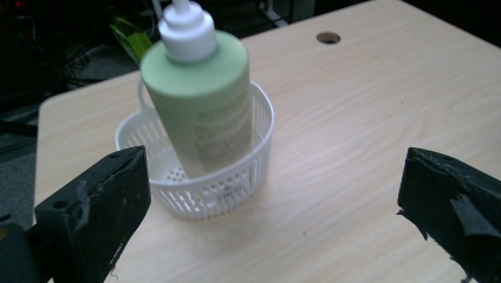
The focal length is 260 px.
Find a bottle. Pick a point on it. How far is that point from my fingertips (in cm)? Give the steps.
Where the fingertips would meet: pixel (272, 158), depth ≈ 11.4 cm
Bottle: pixel (195, 61), depth ≈ 17.4 cm
Ahead = object depth - fingertip depth = 17.4 - 11.4 = 6.0 cm
Right of the fingertips ≈ -4.7 cm
Down from the fingertips ≈ -6.2 cm
Distance = √(ahead² + right² + down²) = √(6.0² + (-4.7)² + (-6.2)²) = 9.8 cm
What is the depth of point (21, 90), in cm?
125.0
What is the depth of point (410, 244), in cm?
27.5
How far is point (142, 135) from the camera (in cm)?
28.5
